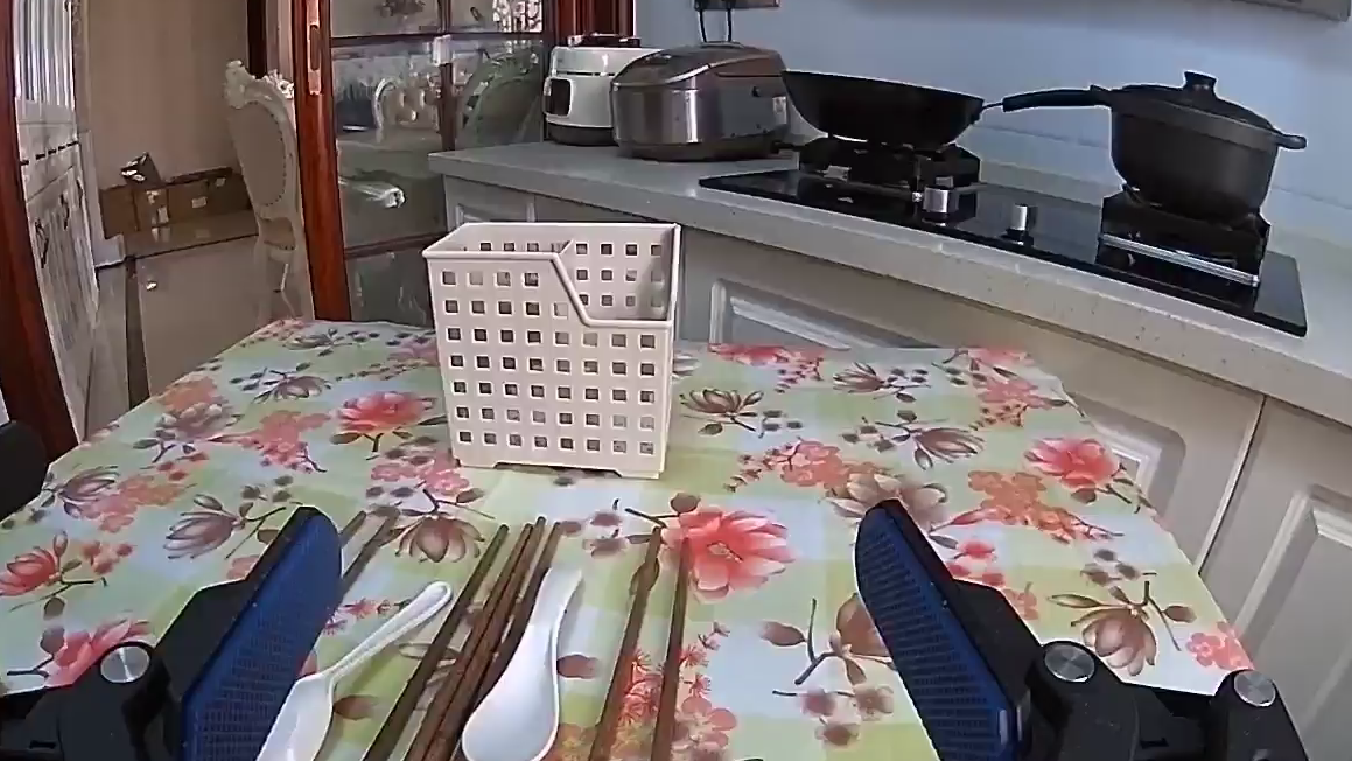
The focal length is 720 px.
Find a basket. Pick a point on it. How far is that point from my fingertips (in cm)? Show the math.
Where the fingertips would meet: pixel (606, 524), depth ≈ 12.9 cm
Basket: pixel (552, 320), depth ≈ 42.7 cm
Ahead = object depth - fingertip depth = 42.7 - 12.9 = 29.8 cm
Right of the fingertips ≈ -2.9 cm
Down from the fingertips ≈ -4.0 cm
Distance = √(ahead² + right² + down²) = √(29.8² + (-2.9)² + (-4.0)²) = 30.2 cm
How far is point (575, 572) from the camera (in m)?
0.360
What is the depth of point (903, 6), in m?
1.186
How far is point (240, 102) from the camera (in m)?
2.322
